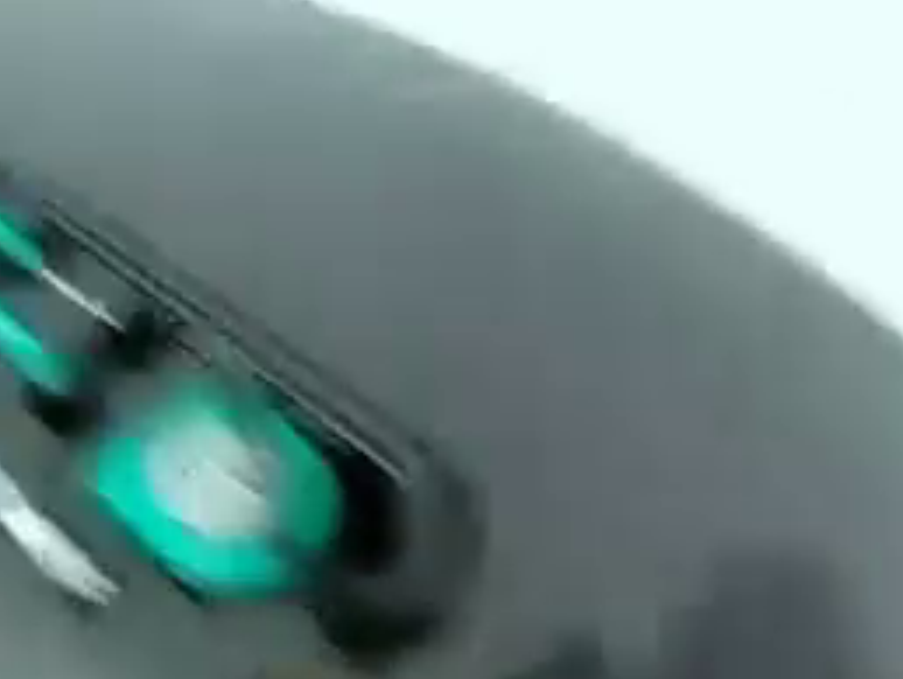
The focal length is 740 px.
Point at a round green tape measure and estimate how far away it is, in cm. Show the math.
Position in the image: (208, 488)
Edges: (151, 557), (289, 418)
Span in pixels = √((289 - 151)² + (557 - 418)²) = 196 px
Physical span ≈ 5.6 cm
Depth = focal length × physical span / span in pixels = 740 × 5.6 / 196 = 21.1 cm
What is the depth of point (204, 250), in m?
0.283
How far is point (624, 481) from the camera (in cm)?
24.7
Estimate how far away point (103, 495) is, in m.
0.203
